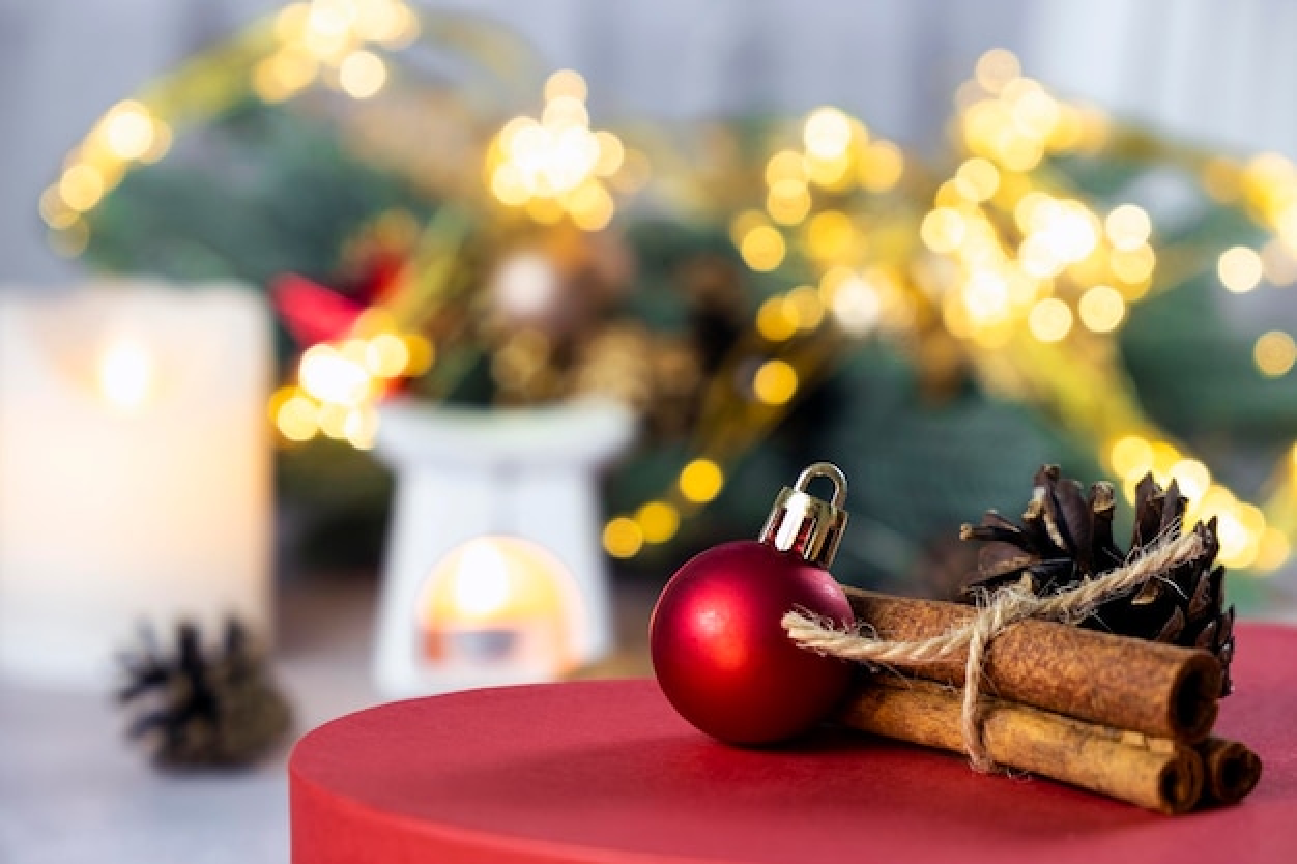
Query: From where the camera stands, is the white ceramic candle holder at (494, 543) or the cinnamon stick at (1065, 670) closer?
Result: The white ceramic candle holder at (494, 543) and the cinnamon stick at (1065, 670) differ in depth, and the closer of them is the cinnamon stick.
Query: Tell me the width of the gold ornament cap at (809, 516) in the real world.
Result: The gold ornament cap at (809, 516) is roughly 1.4 cm across.
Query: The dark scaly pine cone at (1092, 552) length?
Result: Lengthwise, the dark scaly pine cone at (1092, 552) comes in at around 4.9 cm.
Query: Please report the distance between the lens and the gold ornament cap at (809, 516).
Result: The depth of the gold ornament cap at (809, 516) is 50.3 cm.
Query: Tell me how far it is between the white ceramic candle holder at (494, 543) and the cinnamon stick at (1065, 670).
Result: Going straight from the white ceramic candle holder at (494, 543) to the cinnamon stick at (1065, 670) covers 46.5 cm.
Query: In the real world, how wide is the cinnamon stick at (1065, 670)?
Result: The cinnamon stick at (1065, 670) has a width of 1.5 cm.
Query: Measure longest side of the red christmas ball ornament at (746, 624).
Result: The estimate for the length of the red christmas ball ornament at (746, 624) is 5.4 cm.
